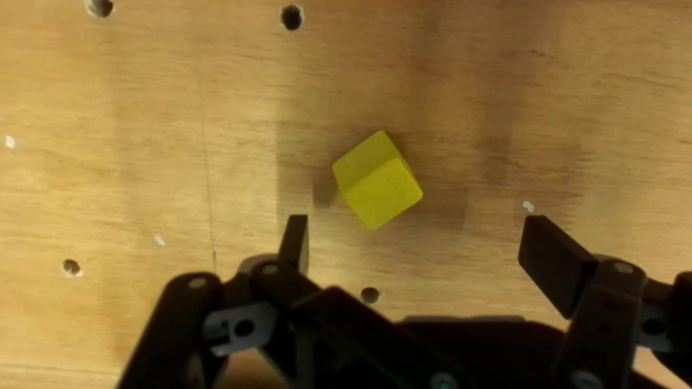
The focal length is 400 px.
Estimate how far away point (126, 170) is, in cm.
18.9
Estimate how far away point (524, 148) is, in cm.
16.8
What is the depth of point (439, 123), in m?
0.17
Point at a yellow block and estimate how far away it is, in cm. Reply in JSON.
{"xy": [376, 184], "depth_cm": 15.7}
